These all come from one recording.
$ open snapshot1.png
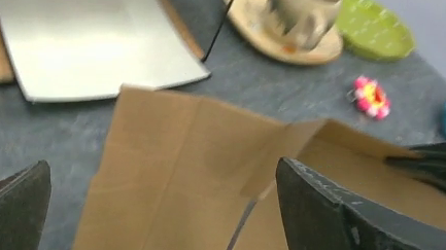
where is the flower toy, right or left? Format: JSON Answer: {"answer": "right"}
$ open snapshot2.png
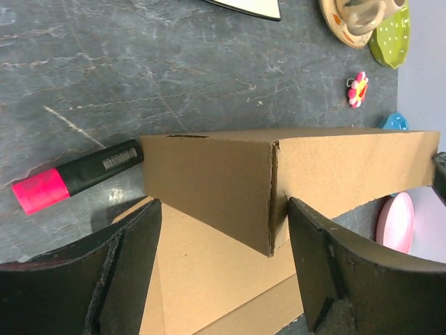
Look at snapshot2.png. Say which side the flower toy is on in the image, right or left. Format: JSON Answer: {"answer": "right"}
